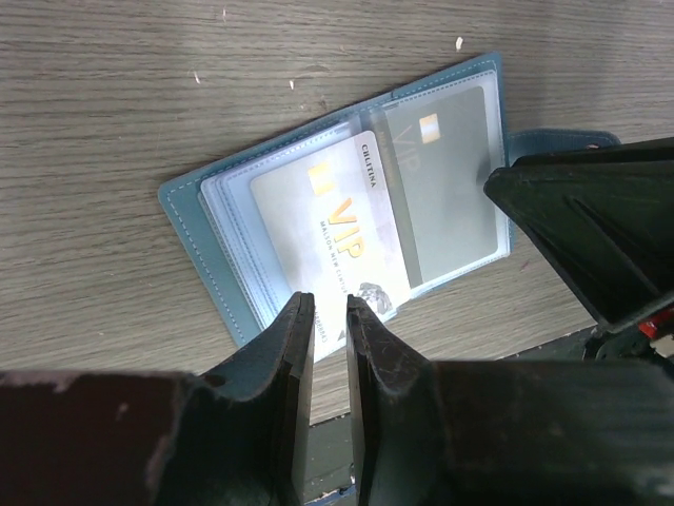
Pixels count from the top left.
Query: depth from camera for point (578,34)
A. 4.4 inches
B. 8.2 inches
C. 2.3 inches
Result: B
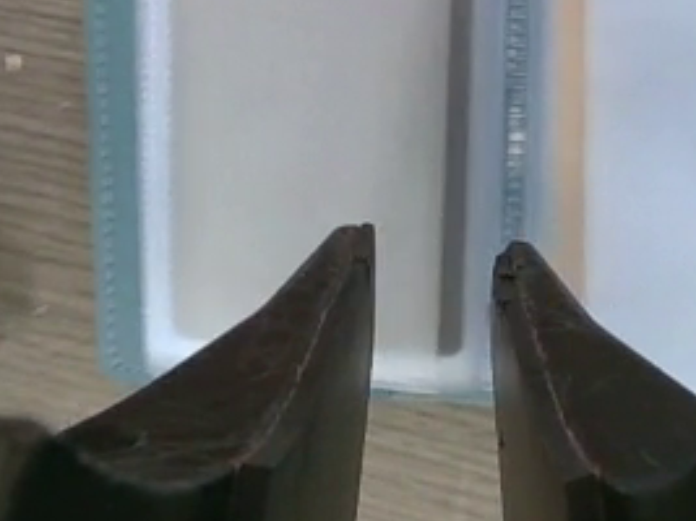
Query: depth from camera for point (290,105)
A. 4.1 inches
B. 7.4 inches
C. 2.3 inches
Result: B
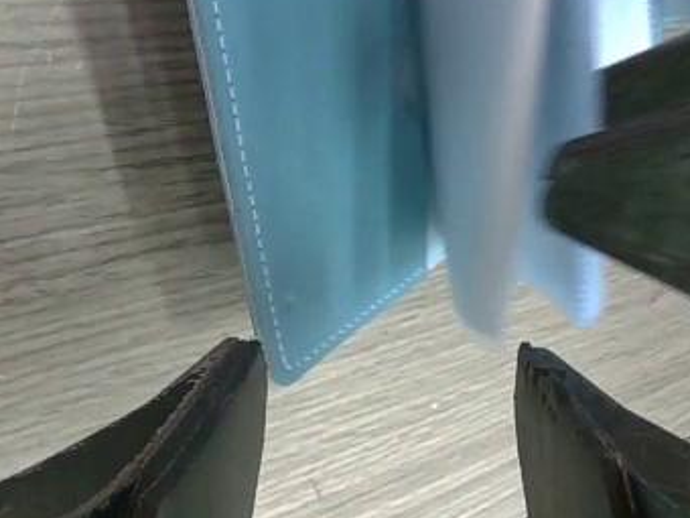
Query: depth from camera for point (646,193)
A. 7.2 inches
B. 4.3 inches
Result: B
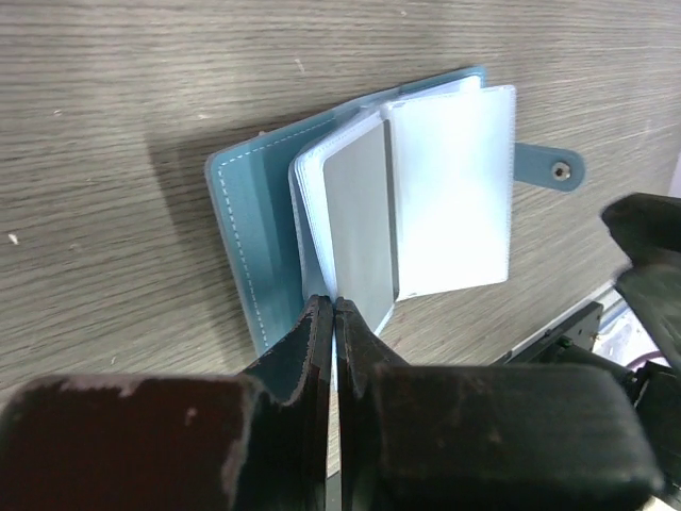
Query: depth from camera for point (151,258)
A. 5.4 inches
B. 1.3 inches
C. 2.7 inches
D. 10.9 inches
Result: A
